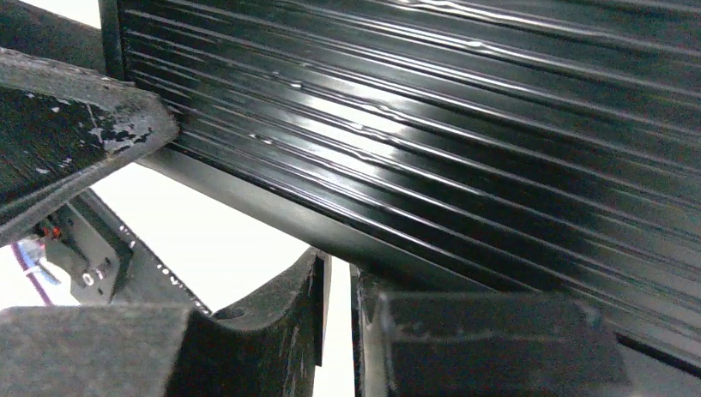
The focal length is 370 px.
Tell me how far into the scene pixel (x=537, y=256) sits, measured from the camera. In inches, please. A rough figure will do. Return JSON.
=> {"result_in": 3}
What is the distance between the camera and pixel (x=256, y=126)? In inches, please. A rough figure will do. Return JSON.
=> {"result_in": 4}
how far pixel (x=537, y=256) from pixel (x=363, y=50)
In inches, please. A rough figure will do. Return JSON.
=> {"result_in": 2}
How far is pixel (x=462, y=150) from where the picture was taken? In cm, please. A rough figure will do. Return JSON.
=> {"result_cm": 7}
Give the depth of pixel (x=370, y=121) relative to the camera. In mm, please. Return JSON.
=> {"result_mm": 78}
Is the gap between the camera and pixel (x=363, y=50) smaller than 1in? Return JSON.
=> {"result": false}
